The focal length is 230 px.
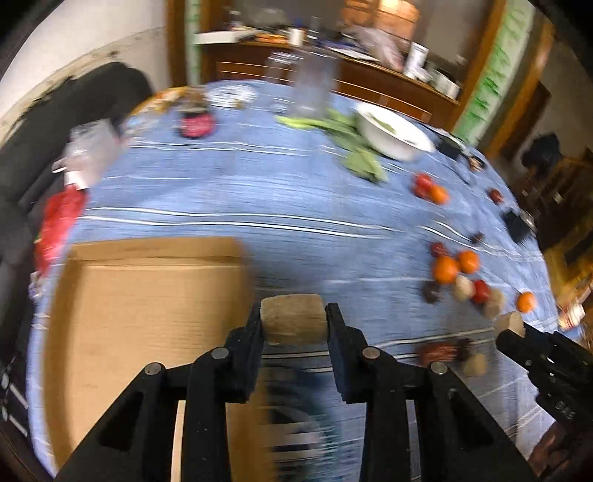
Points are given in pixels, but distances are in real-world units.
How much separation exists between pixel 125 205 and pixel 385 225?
331 mm

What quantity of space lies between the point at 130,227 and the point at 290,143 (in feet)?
0.870

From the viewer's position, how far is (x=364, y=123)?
33.2cm

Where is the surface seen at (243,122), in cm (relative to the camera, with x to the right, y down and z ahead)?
(-9.6, -23.3, 36.2)

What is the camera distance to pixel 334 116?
1.258 ft

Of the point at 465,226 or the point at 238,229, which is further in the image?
the point at 465,226

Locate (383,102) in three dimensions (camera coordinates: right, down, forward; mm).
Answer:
(354, -597, 732)

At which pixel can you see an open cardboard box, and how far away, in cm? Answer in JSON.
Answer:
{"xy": [148, 308], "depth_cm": 17.3}

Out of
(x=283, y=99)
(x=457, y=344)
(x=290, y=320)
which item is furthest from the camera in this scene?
(x=283, y=99)

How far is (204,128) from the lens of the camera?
1.033 ft

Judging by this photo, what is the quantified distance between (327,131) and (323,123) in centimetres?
1.6

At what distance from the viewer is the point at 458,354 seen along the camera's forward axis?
183 millimetres

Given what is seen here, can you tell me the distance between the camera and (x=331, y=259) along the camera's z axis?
9.17 inches

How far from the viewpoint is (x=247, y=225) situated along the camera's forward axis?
24.1 centimetres

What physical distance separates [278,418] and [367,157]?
0.367 metres

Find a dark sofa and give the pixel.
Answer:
[74,111]

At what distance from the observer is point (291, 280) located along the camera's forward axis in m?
0.215

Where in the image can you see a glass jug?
[315,85]

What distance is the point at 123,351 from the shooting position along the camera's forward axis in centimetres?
14.5

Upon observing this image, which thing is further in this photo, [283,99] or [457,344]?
[283,99]
